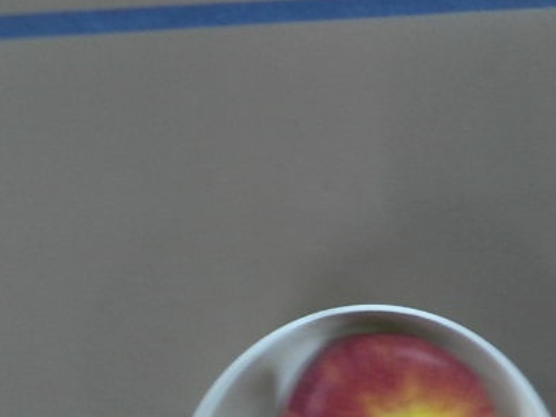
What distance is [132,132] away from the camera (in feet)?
0.85

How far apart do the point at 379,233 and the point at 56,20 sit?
0.15 metres

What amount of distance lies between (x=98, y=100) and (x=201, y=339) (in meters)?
0.10

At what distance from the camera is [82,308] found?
253 millimetres

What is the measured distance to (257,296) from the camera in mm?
253

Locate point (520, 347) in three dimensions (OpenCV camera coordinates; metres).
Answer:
(0.095, 0.054, 0.250)

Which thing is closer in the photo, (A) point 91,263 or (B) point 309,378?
(B) point 309,378

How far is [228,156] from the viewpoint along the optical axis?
0.26 metres

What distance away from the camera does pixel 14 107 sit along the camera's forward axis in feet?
0.85

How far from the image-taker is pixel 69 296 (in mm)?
253

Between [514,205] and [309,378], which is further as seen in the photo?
[514,205]

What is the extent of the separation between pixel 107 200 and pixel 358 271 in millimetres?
101

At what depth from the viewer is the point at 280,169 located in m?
0.26

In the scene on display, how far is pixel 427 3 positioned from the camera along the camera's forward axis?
0.865ft

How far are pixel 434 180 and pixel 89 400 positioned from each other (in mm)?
156

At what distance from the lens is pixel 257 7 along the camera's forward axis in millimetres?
263

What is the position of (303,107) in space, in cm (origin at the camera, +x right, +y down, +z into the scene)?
(1.0, -4.1, 26.0)

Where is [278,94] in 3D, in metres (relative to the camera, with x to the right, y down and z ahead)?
(0.000, -0.046, 0.260)

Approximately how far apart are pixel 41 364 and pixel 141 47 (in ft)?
0.42

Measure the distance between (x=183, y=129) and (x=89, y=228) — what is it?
0.05 metres
